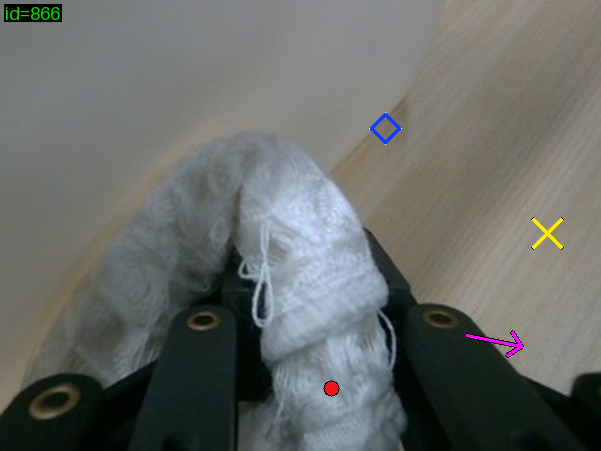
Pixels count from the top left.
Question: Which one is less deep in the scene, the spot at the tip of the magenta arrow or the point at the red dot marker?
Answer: The point at the red dot marker.

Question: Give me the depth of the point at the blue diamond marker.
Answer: About 0.18 m.

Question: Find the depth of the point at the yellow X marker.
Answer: About 0.15 m.

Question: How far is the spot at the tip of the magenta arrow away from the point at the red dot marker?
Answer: About 0.10 m.

